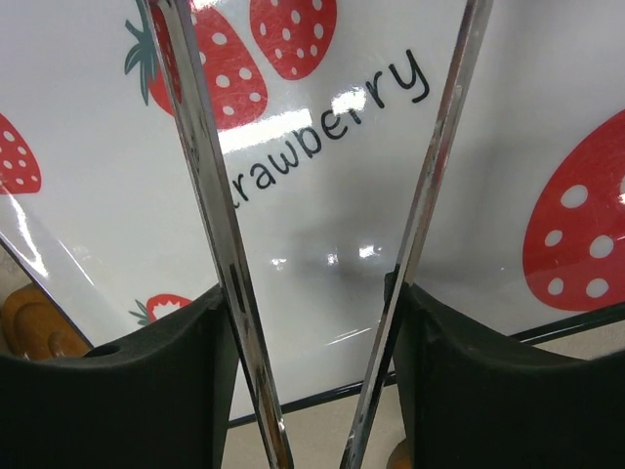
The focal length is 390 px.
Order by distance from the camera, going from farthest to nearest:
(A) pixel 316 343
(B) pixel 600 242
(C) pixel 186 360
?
(A) pixel 316 343 → (B) pixel 600 242 → (C) pixel 186 360

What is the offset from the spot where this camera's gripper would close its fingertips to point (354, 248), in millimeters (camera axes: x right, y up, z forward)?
(16, 12, 10)

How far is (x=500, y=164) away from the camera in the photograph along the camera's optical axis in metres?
0.129

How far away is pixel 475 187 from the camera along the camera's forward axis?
13.4cm

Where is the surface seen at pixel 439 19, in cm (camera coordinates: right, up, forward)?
(3.7, 6.8, 11.7)

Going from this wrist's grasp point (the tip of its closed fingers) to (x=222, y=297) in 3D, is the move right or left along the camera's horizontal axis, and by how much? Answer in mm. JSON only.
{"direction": "left", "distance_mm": 28}

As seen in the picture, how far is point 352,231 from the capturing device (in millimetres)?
157

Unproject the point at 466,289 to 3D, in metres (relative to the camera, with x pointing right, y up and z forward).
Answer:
(0.058, -0.020, 0.150)

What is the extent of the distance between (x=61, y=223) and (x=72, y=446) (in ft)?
0.645

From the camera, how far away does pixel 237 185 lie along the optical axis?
6.49 inches

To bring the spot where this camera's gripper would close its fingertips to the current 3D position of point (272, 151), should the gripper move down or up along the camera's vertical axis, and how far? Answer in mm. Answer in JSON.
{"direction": "up", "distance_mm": 51}

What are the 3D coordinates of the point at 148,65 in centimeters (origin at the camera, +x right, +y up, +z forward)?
(-6.9, 7.1, 15.5)

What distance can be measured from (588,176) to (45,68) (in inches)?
8.80

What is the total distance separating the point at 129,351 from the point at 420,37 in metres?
0.120

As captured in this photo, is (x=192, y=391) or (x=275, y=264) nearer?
(x=192, y=391)

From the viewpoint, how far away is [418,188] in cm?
14.1

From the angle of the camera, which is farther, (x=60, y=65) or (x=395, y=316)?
(x=60, y=65)

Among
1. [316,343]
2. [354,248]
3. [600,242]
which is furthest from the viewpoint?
[316,343]

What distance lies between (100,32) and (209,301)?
12.6cm

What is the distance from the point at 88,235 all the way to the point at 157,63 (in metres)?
0.106

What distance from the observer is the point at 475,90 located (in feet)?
0.401

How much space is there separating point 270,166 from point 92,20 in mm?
94

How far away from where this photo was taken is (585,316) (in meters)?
0.128

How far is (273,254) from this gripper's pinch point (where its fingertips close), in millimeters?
32

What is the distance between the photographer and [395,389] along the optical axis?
7.39 inches

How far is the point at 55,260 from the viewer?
0.718 ft

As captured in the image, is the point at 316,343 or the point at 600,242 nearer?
the point at 600,242
